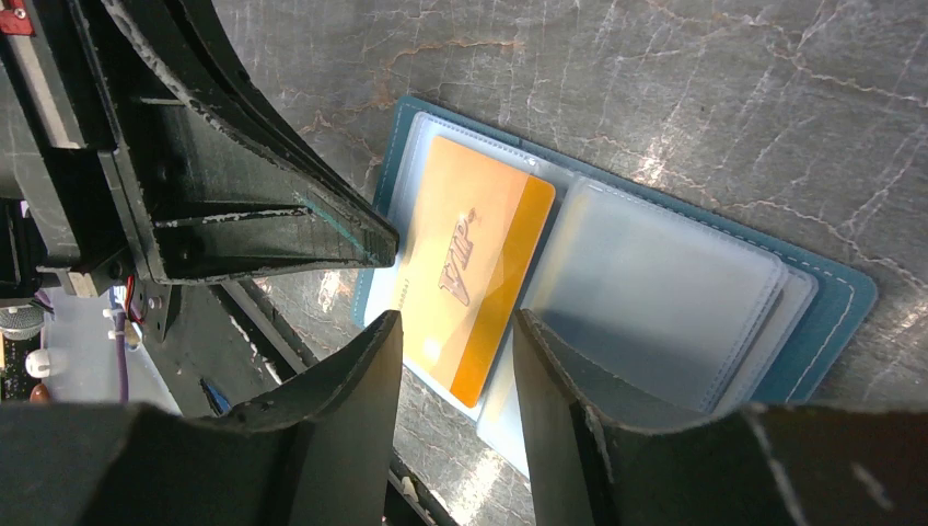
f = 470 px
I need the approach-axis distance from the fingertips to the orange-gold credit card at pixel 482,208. 3 centimeters
